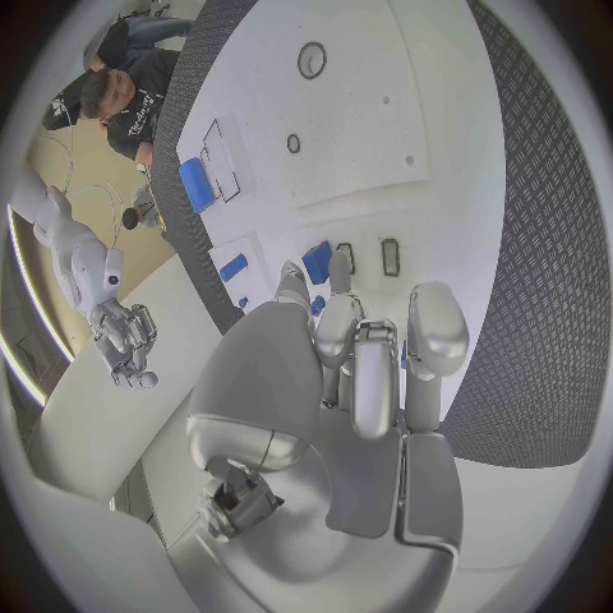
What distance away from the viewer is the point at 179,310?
1.27 metres

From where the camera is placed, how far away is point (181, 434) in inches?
40.12

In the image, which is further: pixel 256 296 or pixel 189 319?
pixel 189 319

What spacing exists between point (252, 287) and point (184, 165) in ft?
0.59

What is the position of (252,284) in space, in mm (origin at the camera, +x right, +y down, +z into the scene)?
(-84, -31, 247)

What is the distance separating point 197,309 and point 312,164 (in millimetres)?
1636

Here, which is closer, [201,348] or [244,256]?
[244,256]

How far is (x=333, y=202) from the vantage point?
0.418 ft

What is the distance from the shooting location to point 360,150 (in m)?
0.09

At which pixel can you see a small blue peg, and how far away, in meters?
(317, 262), 0.134 meters

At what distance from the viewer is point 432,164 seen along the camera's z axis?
0.244 ft

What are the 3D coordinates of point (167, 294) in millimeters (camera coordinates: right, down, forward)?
(-1214, -109, 1200)

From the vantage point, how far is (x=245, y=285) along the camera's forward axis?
26.0cm

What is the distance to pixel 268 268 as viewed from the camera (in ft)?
0.72

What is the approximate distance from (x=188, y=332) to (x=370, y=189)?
5.484 ft

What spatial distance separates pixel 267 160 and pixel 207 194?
12.2 centimetres

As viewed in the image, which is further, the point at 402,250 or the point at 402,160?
the point at 402,250

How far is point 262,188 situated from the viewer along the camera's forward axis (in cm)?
15.9
